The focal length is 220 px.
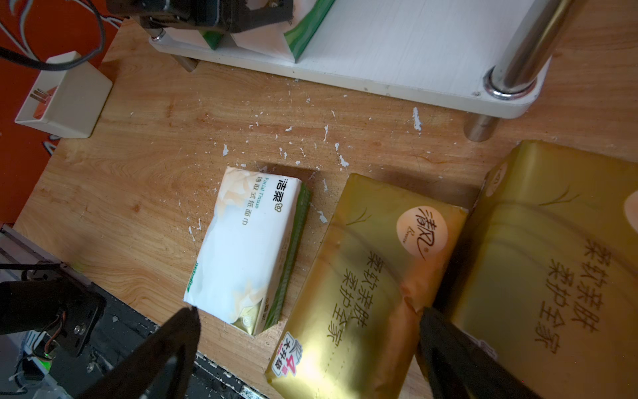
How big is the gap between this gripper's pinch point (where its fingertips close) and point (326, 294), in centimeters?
5.8

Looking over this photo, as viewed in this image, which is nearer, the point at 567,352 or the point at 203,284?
the point at 567,352

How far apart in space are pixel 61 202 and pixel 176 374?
0.567 m

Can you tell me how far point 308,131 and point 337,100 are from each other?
5.4cm

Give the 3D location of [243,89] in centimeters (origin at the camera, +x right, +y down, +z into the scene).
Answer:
(-10.9, -15.6, 35.6)

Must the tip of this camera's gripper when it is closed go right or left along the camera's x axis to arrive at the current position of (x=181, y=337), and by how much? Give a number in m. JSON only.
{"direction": "left", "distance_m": 0.048}

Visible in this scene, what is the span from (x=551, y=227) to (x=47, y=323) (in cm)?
57.1

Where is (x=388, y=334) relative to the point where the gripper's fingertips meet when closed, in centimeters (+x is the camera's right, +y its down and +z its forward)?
(4.5, 2.7, 3.7)

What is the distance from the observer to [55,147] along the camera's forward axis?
531mm

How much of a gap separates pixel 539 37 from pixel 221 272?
0.270m

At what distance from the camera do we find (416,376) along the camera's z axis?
18.4 centimetres

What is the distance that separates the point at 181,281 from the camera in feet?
0.944

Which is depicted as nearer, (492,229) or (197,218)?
(492,229)

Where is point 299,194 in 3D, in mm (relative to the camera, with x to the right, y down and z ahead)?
(-12, -1, 223)

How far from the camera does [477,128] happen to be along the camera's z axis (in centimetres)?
20.7

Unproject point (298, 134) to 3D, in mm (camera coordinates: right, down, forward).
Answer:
(-18, -74, 294)

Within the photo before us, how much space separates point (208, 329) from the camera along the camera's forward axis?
0.842 feet

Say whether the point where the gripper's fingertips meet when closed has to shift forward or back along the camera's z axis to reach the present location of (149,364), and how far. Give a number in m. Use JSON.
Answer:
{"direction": "back", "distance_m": 0.030}

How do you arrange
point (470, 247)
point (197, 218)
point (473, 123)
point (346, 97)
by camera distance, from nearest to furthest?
point (470, 247)
point (473, 123)
point (346, 97)
point (197, 218)

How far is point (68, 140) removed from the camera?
498 millimetres

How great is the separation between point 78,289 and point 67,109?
0.325 m

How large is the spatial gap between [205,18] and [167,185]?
268 millimetres

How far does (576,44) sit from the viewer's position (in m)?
0.215

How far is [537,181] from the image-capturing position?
13.4 cm

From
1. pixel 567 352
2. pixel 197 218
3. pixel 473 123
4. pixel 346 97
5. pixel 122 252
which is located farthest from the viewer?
pixel 122 252

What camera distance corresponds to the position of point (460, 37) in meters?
0.186

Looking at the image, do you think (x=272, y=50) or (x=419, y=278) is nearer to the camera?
(x=419, y=278)
